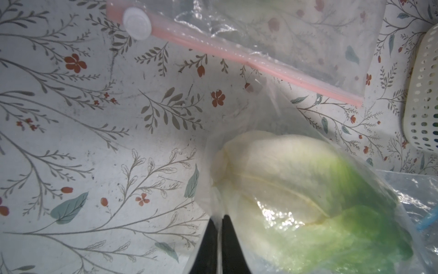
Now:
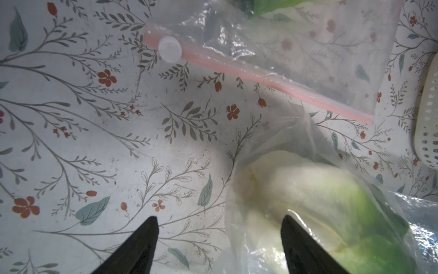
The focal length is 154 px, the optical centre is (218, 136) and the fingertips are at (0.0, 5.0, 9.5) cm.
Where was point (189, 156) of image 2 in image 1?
[173, 147]
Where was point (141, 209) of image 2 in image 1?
[123, 204]
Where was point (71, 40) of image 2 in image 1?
[29, 20]
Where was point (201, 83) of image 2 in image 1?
[182, 67]
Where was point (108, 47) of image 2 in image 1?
[74, 28]
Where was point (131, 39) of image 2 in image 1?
[101, 18]
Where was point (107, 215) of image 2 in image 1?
[86, 212]
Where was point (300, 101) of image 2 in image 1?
[288, 84]
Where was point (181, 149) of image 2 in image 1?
[163, 140]
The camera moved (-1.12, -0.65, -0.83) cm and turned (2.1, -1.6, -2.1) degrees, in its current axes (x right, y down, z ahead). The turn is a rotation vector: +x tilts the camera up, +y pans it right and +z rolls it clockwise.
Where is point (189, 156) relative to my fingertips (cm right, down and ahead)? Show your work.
Same point in image 1: (173, 147)
Lens distortion: small
Corrected for the turn = (173, 147) rotated by (-2.1, 1.6, 2.1) degrees = (177, 151)
Shift in x = 177 − 189 = -12 px
Pixels from centre = 177 − 218 = -41 px
Depth = (focal length × move right − pixels from centre × move ahead) ÷ shift = (154 × (-1.12) − (-41) × (-0.83)) ÷ (-12) = (-172.48 − 34.03) ÷ (-12) = -206.51 ÷ (-12) = 17.2 cm
Right of the camera = (x − centre x) × depth ÷ focal length = (189 − 218) × 17.2 ÷ 154 = -3.2 cm
Down from the camera = (y − centre y) × depth ÷ focal length = (156 − 136) × 17.2 ÷ 154 = 2.2 cm
Offset = (right, down, depth) − fingertips = (-3.2, 2.2, 17.2) − (0.0, 5.0, 9.5) = (-3.2, -2.8, 7.7) cm
Between the fingers? no
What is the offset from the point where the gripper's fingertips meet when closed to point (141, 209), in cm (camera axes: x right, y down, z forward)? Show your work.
Same point in image 1: (123, 204)
Lens distortion: small
Corrected for the turn = (123, 204) rotated by (-2.1, 1.6, 2.1) degrees = (125, 206)
Shift in x = 125 − 141 = -16 px
Pixels from centre = 125 − 218 = -93 px
Depth = (focal length × move right − pixels from centre × move ahead) ÷ shift = (154 × (-1.12) − (-93) × (-0.83)) ÷ (-16) = (-172.48 − 77.19) ÷ (-16) = -249.67 ÷ (-16) = 15.6 cm
Right of the camera ≈ -7.9 cm
Down from the camera ≈ 6.9 cm
Offset = (right, down, depth) − fingertips = (-7.9, 6.9, 15.6) − (0.0, 5.0, 9.5) = (-7.9, 1.9, 6.1) cm
Between the fingers? no
